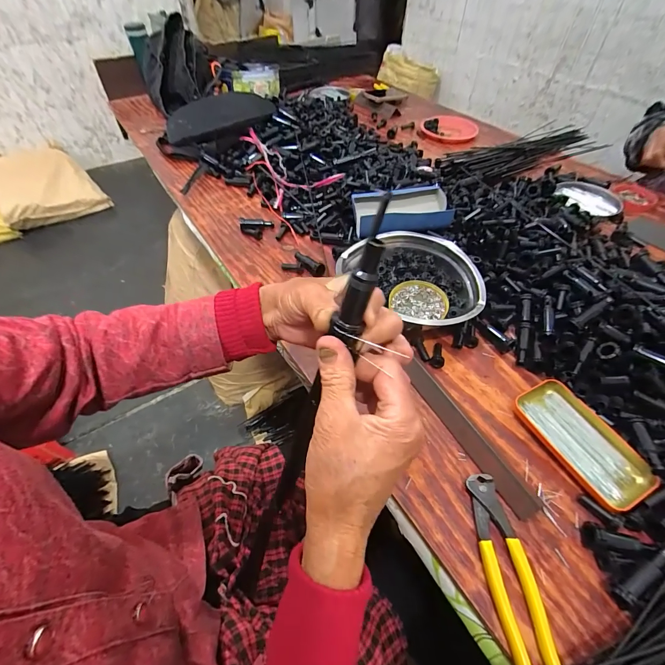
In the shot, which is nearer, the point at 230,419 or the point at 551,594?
the point at 551,594

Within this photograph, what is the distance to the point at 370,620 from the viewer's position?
453mm

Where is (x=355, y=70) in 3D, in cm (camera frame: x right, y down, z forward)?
(10.0, -111.8, 145.8)

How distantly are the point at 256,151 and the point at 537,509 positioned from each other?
87.2 centimetres

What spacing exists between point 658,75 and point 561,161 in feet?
3.577

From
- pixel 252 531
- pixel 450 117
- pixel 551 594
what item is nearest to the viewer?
pixel 551 594

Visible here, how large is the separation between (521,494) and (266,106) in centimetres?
98.2

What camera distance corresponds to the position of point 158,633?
233 millimetres

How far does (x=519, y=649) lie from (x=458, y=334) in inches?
13.51

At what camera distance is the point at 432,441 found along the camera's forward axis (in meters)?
0.408

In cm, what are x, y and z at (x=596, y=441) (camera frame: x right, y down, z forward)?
(31.6, 13.0, 40.9)

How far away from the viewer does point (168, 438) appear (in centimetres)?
122.6

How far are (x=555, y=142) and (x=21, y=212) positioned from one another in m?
2.740

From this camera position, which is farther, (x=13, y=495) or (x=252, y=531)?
(x=252, y=531)

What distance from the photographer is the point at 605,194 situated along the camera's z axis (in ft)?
2.599

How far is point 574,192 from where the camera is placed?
78.8cm

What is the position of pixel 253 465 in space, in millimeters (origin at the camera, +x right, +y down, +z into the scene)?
(-128, 216, 557)

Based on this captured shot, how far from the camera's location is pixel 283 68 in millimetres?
1356

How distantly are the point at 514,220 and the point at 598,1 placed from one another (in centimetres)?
186.6

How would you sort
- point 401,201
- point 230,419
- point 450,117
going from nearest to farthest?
1. point 401,201
2. point 450,117
3. point 230,419

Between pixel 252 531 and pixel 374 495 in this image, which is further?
pixel 252 531

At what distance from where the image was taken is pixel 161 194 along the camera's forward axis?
8.221 feet

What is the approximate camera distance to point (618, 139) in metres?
1.600
